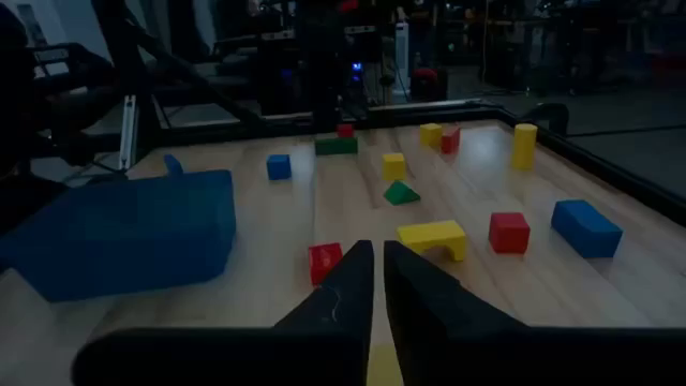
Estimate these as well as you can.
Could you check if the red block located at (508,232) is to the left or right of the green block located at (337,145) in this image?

Right.

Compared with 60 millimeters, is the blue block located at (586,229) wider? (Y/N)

N.

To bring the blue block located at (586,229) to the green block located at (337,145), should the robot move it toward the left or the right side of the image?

Left.

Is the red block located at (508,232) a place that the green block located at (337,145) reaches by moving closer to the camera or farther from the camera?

Closer.

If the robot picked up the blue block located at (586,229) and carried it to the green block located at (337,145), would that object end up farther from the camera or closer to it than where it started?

Farther.

